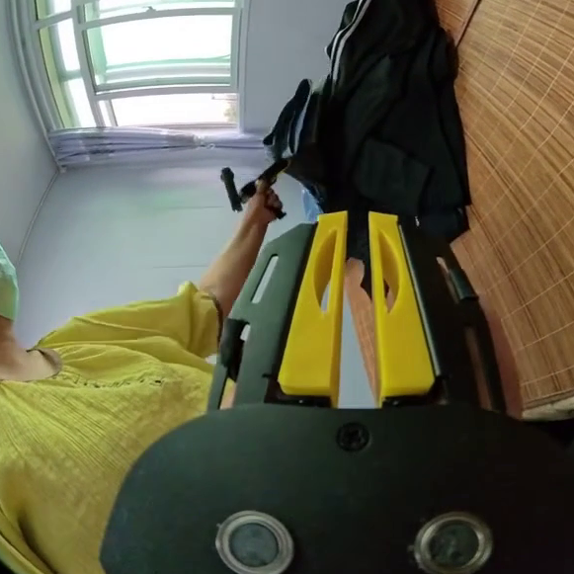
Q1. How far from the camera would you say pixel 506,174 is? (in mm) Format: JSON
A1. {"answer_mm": 320}

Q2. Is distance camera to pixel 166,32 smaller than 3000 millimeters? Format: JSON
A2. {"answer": true}

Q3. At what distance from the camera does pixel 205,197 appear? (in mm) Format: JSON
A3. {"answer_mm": 2031}

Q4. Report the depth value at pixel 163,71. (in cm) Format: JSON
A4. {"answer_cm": 168.6}

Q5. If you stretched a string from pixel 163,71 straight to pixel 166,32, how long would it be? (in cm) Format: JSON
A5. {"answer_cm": 33.9}

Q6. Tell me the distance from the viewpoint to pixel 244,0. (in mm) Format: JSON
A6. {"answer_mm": 1112}

